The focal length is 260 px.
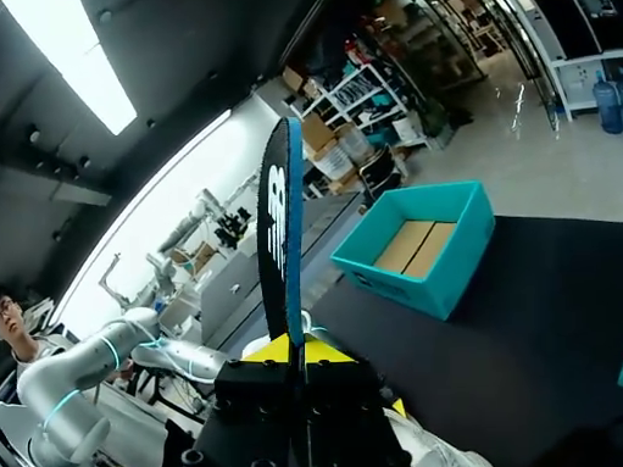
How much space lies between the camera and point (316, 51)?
276.6 cm

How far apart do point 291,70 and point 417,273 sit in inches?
180.93

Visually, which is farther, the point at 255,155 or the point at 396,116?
the point at 255,155

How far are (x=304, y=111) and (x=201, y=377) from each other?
16.032 ft

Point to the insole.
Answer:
[284, 246]

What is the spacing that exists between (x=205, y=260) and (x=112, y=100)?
3.215m

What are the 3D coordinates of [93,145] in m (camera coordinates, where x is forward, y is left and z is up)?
(2.549, 3.136, 1.318)

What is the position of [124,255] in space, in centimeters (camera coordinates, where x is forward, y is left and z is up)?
(374.0, 336.5, -37.7)

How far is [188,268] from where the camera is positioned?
4.047 m

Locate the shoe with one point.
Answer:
(440,466)

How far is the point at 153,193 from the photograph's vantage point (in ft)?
12.827

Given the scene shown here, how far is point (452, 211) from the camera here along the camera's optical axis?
636 mm

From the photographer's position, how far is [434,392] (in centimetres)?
36.5

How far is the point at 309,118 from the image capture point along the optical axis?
265.2 centimetres

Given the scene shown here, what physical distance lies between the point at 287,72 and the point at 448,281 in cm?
486.2

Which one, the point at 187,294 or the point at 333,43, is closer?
the point at 333,43

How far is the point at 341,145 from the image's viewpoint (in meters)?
2.797

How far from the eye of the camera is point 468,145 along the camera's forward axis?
7.904 ft
